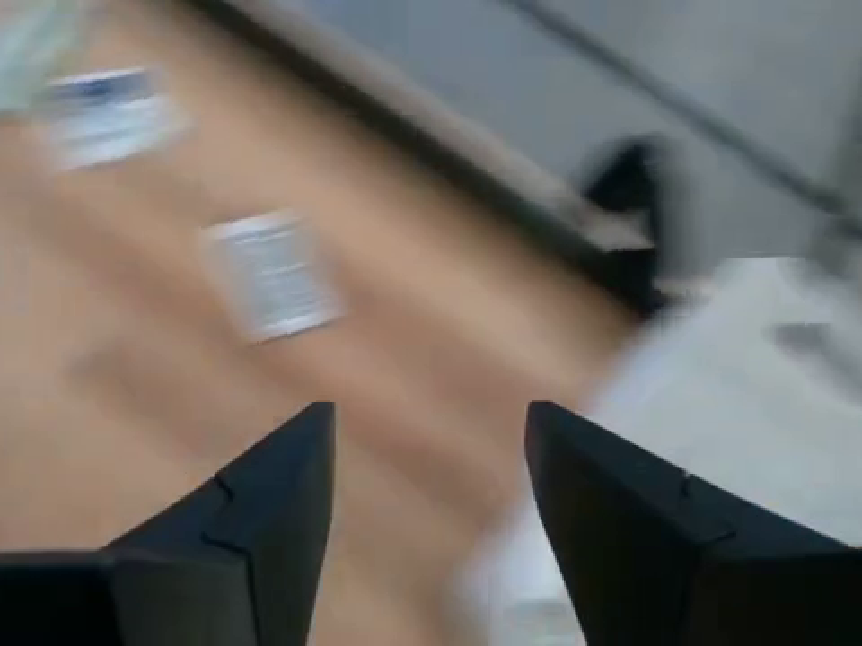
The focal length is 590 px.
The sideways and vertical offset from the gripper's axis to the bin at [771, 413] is 18.3 cm right and 8.9 cm down.
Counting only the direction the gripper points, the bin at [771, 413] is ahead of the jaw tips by 16.0 cm.
